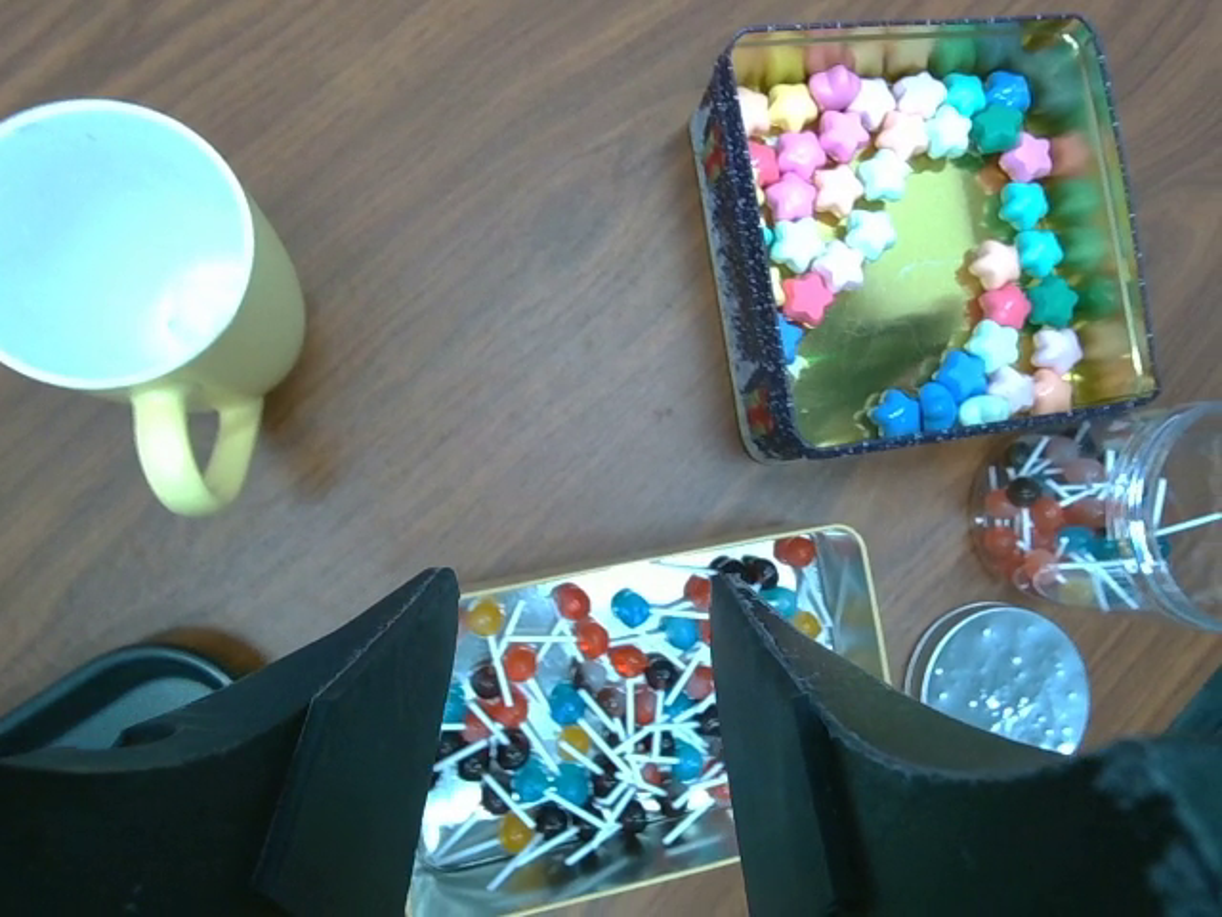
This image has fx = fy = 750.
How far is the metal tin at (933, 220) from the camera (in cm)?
33.4
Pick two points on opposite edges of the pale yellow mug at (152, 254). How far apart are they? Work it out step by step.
Physical size ≈ 10.5 cm
Endpoints: (152, 111), (152, 490)
Size in pixels = 490 - 111 = 379 px
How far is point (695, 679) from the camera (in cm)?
31.2
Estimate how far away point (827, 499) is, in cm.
33.9
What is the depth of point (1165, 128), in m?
0.383
